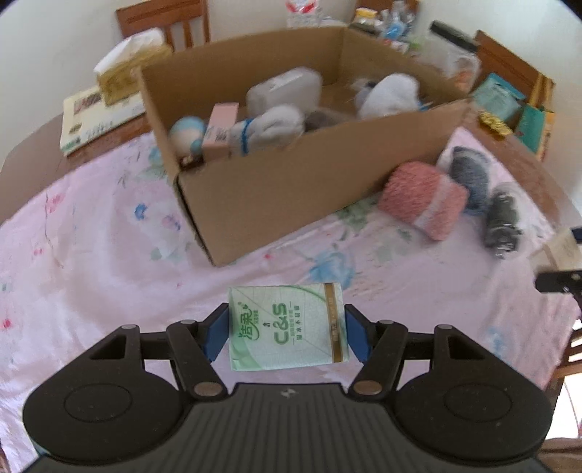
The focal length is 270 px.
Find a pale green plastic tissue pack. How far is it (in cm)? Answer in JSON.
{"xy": [287, 328], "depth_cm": 11.9}
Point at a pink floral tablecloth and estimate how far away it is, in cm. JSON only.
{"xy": [90, 255], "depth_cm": 21.4}
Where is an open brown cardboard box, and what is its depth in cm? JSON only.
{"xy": [291, 189], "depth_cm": 17.6}
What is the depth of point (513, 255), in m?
0.23
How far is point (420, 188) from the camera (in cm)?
22.3
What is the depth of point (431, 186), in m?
0.22
